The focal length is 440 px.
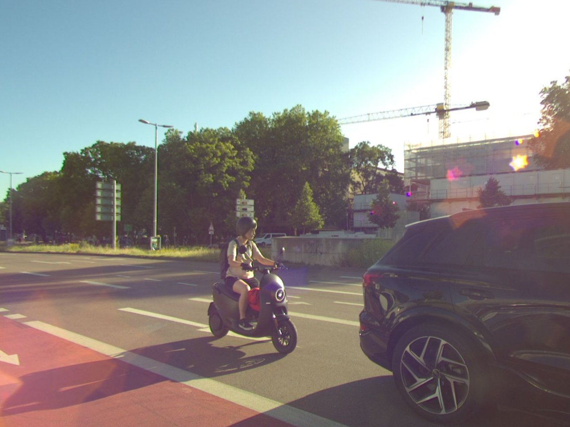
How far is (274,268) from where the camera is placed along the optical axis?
570 cm

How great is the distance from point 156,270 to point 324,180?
62315 millimetres

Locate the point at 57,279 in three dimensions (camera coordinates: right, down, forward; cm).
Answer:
(-765, 221, 1555)

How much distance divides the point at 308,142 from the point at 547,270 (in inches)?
3083

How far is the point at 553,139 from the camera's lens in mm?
56539

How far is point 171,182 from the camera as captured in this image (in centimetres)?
6499

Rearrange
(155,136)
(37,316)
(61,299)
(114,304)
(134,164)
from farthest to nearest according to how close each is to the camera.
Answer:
(134,164) → (155,136) → (61,299) → (114,304) → (37,316)

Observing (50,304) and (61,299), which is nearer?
(50,304)

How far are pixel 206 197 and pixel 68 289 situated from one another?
49809mm

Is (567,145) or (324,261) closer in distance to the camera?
(324,261)

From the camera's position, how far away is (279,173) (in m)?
75.5

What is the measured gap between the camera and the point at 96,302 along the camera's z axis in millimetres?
10028

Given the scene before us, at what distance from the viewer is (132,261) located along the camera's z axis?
25650mm

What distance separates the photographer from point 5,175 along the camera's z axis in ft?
170

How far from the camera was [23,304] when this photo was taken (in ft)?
33.0

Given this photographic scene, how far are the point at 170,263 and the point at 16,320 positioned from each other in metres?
14.8

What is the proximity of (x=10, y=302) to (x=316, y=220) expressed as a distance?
3171 cm

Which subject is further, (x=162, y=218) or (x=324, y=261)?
(x=162, y=218)

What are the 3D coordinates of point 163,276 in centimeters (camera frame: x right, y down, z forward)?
(-428, 218, 1598)

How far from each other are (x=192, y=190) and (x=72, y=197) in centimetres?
2985

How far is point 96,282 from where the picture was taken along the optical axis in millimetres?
14342

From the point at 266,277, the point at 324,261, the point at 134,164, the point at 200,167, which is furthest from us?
the point at 134,164

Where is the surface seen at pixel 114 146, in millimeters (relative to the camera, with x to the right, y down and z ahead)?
(-28923, -11040, 78370)
